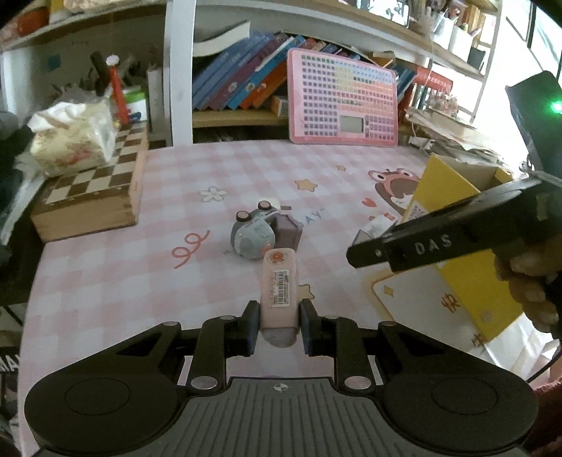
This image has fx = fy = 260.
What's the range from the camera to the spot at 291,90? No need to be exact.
Around 0.47 meters

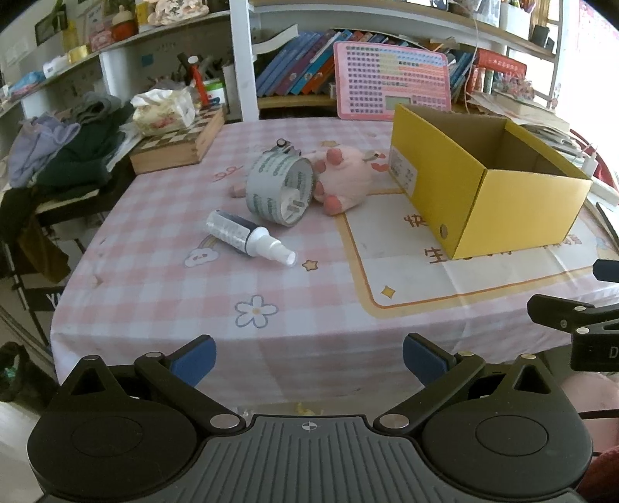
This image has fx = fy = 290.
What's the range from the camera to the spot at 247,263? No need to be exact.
Around 0.30 meters

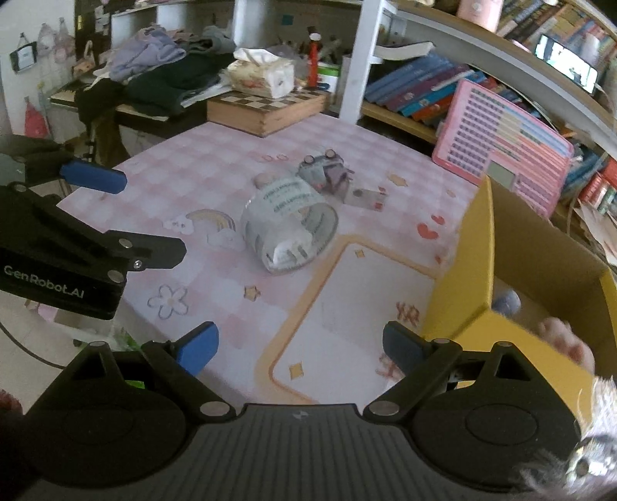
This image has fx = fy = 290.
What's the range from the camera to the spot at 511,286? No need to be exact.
Around 0.32 meters

